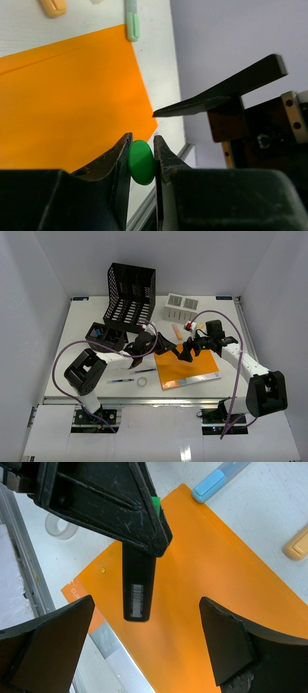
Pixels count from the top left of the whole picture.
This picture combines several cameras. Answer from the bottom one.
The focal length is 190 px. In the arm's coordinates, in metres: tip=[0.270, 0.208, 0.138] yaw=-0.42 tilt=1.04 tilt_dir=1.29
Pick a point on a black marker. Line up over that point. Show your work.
Black marker: pixel (138, 585)
Going straight down, the gripper lands at: (147, 601)
Error right in the image ~ -0.005 m
Error up in the image ~ 0.012 m
Image right, in the arm's axes = (cos(yaw), sin(yaw)) = (cos(-0.42), sin(-0.42)) = (0.913, -0.408)
Image up, in the arm's axes = (-sin(yaw), cos(yaw)) = (0.408, 0.913)
Move = error right * image right + error up * image up = -0.005 * (0.913, -0.408) + 0.012 * (0.408, 0.913) = (0.000, 0.013) m
New position = tip + move = (0.270, 0.208) + (0.000, 0.013) = (0.270, 0.221) m
Length of the move = sqrt(0.000**2 + 0.013**2) = 0.013 m
Lined up before the move (within 0.02 m)? 0.013 < 0.02, so yes
